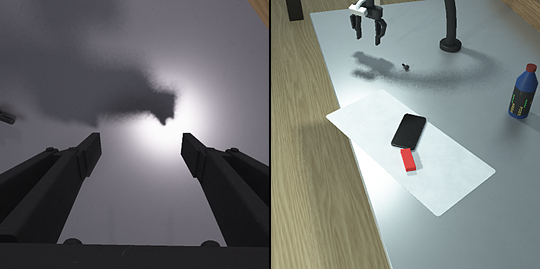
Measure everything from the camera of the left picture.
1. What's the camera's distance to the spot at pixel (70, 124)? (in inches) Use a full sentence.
Relative to the camera, the spot at pixel (70, 124) sits at a depth of 7.7 inches.
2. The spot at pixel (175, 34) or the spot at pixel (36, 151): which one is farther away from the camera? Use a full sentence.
Of the spot at pixel (175, 34) and the spot at pixel (36, 151), the one sitting further away is the spot at pixel (36, 151).
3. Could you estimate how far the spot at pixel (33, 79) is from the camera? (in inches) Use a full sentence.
From the viewpoint of this photo, the spot at pixel (33, 79) is 7.1 inches away.
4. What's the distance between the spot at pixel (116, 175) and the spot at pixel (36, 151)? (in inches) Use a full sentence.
The distance of the spot at pixel (116, 175) from the spot at pixel (36, 151) is about 4.7 inches.
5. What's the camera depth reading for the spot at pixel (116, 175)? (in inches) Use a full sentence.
The photo places the spot at pixel (116, 175) at a depth of 8.6 inches.
